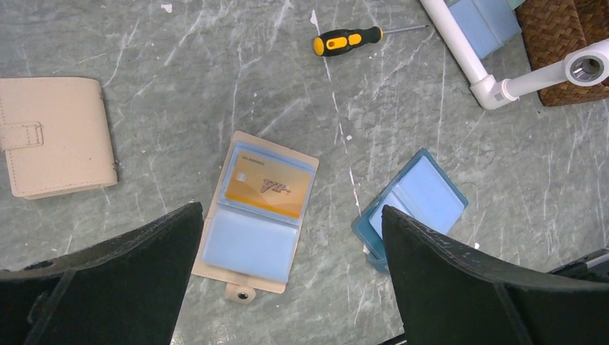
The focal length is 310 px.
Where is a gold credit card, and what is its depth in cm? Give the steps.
Location: (267, 183)
Opposite edges: (232, 173), (306, 196)
Span in the image = sqrt((306 - 232)^2 + (196 - 173)^2) = 77 px
True span: about 8.7 cm
Depth = focal length * true span / span in the image = 310 * 8.7 / 77 = 35.0 cm
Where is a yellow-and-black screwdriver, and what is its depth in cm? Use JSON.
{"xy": [335, 42], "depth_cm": 37.8}
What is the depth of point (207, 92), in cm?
34.9
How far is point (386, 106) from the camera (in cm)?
42.3
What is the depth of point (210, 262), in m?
0.30
